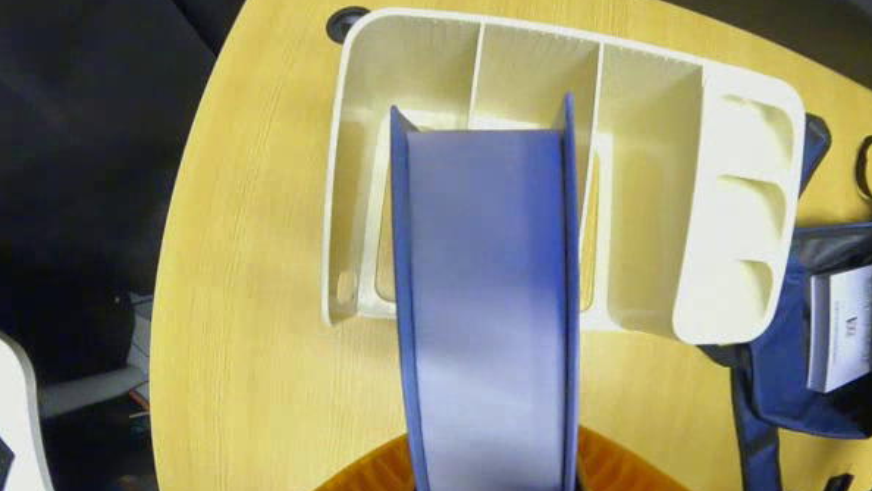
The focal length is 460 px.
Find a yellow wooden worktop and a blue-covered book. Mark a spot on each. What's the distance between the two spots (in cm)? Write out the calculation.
Yellow wooden worktop: at (240, 347), depth ≈ 38.1 cm
Blue-covered book: at (486, 347), depth ≈ 9.5 cm
Offset in the image plane ≈ 26.7 cm
Depth offset = 38.1 - 9.5 = 28.6 cm
Straight-line distance = √(offset in the image plane² + depth offset²) = √(26.7² + 28.6²) = 39.1 cm
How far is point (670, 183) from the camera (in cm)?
33.0
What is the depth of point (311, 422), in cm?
38.5
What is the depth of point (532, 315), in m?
0.095
